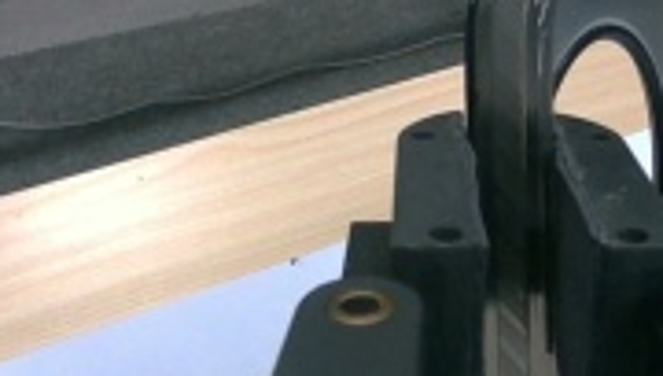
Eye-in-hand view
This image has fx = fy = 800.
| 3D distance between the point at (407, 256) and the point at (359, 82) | 1.4 m. |
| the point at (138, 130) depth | 1.4 m. |
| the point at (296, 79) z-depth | 1.5 m. |
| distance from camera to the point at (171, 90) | 1.5 m. |
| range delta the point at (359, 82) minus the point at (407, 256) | 1.4 m. |
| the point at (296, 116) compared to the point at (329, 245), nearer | The point at (329, 245). |
